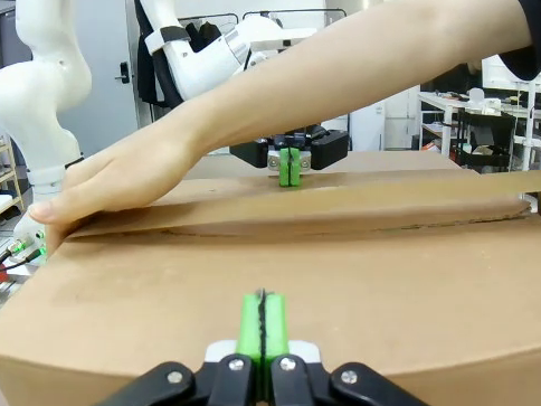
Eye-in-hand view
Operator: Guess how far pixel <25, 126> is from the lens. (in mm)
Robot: ~573 mm
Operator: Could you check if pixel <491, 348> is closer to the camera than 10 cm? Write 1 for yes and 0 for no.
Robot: 0
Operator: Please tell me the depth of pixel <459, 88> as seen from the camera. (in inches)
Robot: ~144 in
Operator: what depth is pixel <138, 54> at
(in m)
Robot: ~3.46 m
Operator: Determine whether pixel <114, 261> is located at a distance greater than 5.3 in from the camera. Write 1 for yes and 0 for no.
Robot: 1
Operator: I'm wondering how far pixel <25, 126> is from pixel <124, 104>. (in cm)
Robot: ~327 cm
